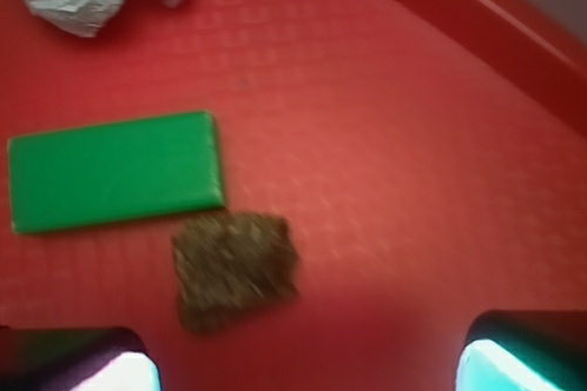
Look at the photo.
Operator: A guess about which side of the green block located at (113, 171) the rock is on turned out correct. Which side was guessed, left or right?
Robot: Right
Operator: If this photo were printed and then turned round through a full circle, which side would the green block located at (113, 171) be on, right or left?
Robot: Left
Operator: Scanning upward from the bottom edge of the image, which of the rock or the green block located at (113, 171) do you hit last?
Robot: The green block
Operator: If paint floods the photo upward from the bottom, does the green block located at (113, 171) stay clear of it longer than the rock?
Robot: Yes
